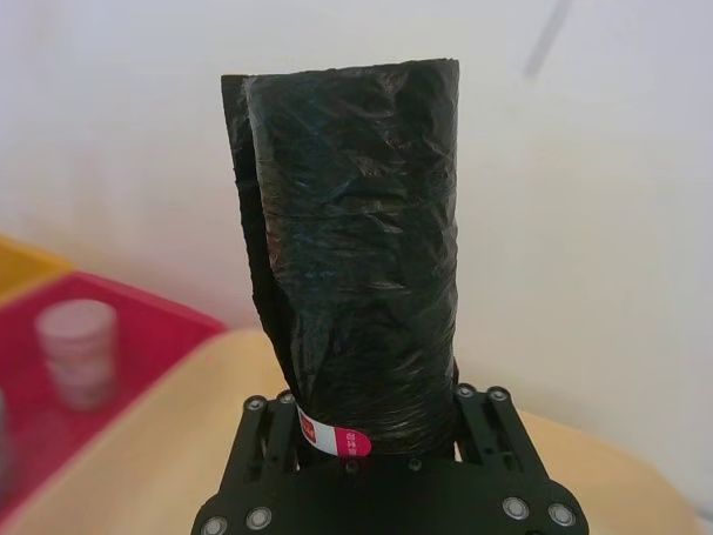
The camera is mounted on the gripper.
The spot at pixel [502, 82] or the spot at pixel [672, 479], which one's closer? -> Closer: the spot at pixel [502, 82]
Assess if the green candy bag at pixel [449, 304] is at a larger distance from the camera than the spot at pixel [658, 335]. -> The camera can't see the green candy bag from here.
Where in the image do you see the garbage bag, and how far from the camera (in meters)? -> [356, 251], 0.10 meters
